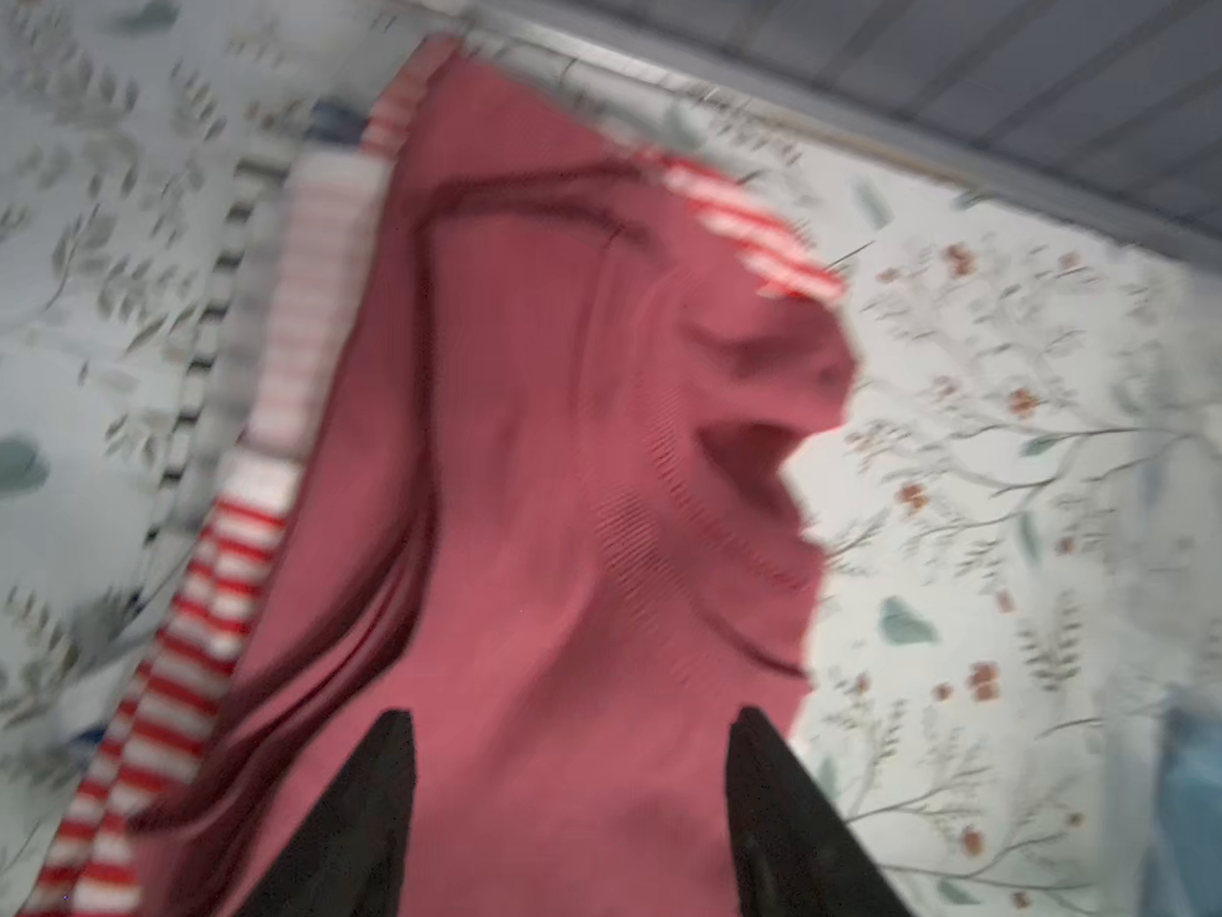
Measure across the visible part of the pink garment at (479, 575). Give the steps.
Actual size ≈ 15.5 cm
Opposite edges: (298, 502), (797, 703)
Size in the image = √((797 - 298)² + (703 - 502)²) = 538 px
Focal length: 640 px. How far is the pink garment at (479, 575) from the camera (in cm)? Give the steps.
Distance = focal length · actual size / size in the image = 640 · 15.5 / 538 = 18.4 cm
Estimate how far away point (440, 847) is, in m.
0.173
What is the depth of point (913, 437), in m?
0.307
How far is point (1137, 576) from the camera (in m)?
0.326
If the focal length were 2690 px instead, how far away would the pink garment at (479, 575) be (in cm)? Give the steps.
Distance = focal length · actual size / size in the image = 2690 · 15.5 / 538 = 77.5 cm
